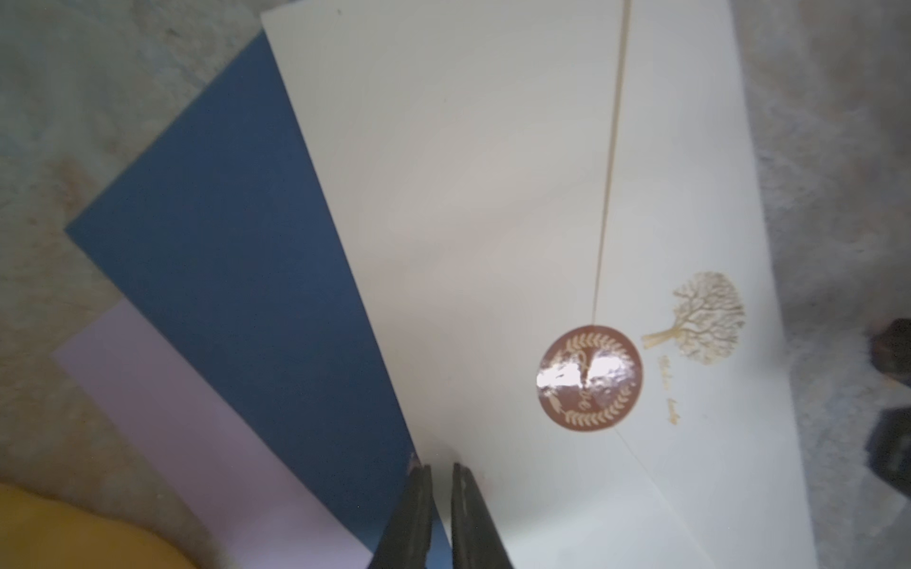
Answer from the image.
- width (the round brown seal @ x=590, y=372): 0.033 metres
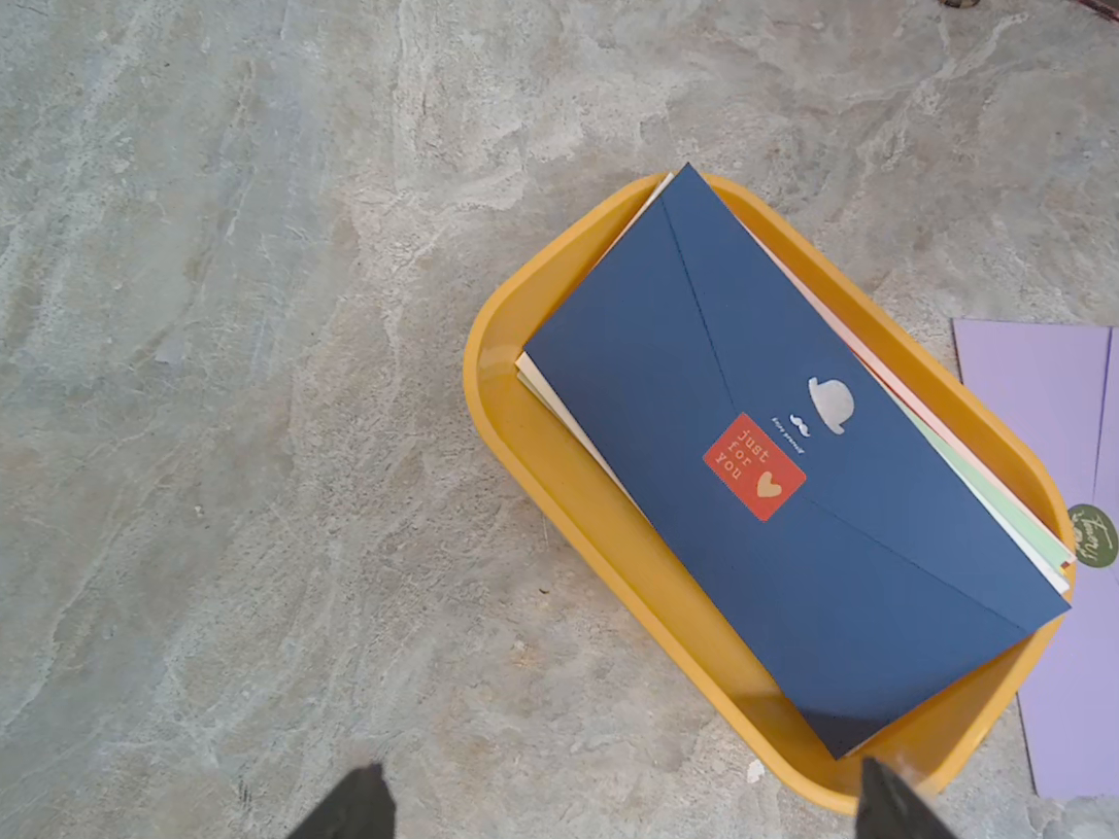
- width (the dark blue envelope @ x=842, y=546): 0.111 metres
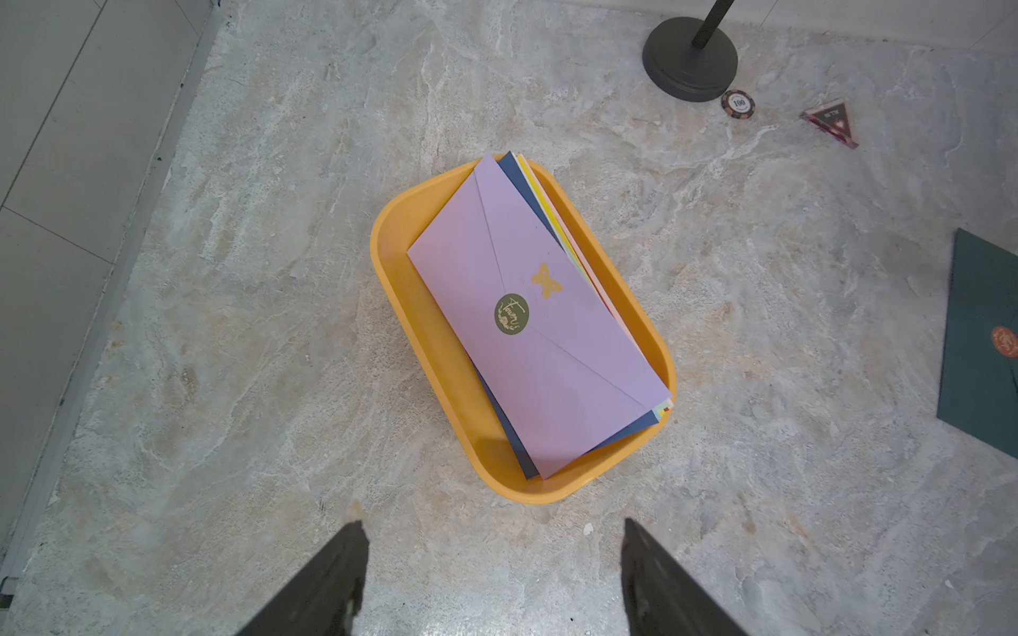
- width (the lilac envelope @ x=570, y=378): 0.106 metres
